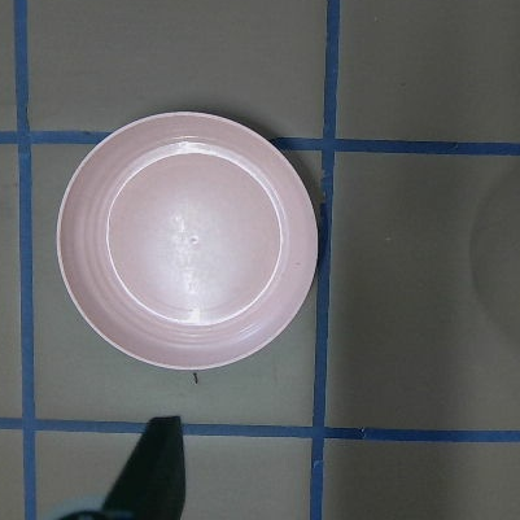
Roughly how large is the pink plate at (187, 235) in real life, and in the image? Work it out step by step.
Physical size ≈ 20.5 cm
Edge pixels: (57, 241), (317, 241)
Size in pixels = 317 − 57 = 260 px
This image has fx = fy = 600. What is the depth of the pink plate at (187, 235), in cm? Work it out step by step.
Depth = focal length × physical size ÷ size in pixels = 600 × 20.5 ÷ 260 = 47.3 cm
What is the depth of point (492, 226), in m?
0.490
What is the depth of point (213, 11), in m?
0.472
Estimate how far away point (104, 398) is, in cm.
50.6
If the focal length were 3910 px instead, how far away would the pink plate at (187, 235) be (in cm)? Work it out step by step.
Depth = focal length × physical size ÷ size in pixels = 3910 × 20.5 ÷ 260 = 308.3 cm
